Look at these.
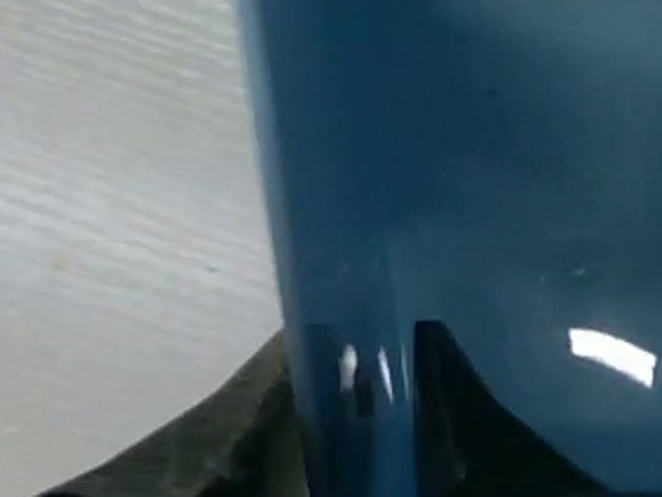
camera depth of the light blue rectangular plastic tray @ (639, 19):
14.8 cm
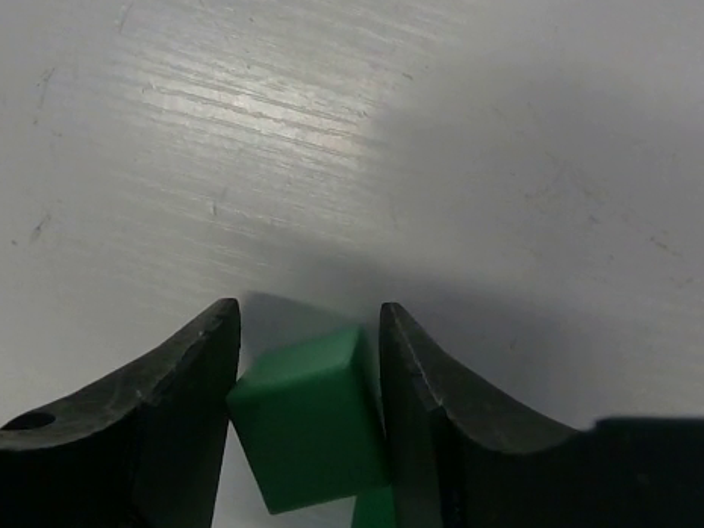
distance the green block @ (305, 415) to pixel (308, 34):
8.7 cm
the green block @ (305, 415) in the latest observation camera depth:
12.6 cm
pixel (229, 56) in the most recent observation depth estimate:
14.1 cm
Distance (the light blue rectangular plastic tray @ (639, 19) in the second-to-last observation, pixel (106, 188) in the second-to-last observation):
10.0 cm
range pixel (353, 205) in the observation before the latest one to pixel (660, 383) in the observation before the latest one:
7.5 cm
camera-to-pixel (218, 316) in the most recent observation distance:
12.9 cm
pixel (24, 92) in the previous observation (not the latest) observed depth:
17.0 cm
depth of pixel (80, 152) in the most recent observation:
14.9 cm
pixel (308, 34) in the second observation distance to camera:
13.8 cm
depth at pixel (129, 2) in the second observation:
14.1 cm
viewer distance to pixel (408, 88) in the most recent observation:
13.8 cm
